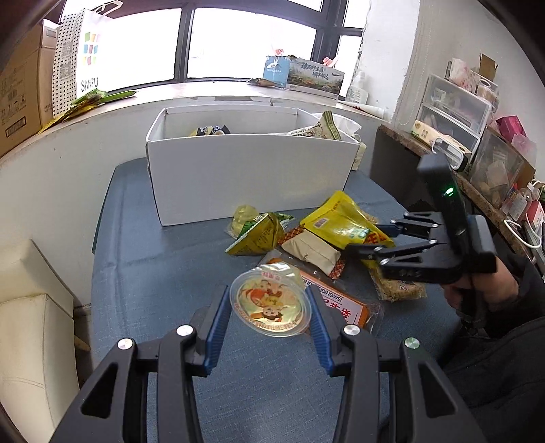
1. What distance is the white box seen at <252, 177> from the camera at? Use millimeters. No need to be exact. Just the number.
255
2. Out of the round jelly cup seen at <271, 300> and the green-yellow triangular pack seen at <255, 235>, which is closer in?
round jelly cup
3. Give the 3D distance separating the spot at pixel <293, 83> and the blue tablecloth seen at <153, 273>. Use millimeters. No need to be exact. Just the number.
854
4. Estimate the true distance between the green-yellow triangular pack seen at <255, 235> and the round jelly cup seen at <271, 300>. Use millimeters. No need to be exact. Just the number.
125
5. Quick one: the blue tablecloth seen at <153, 273> nearer the lens than the yellow bag seen at <341, 222>? (yes/no)
yes
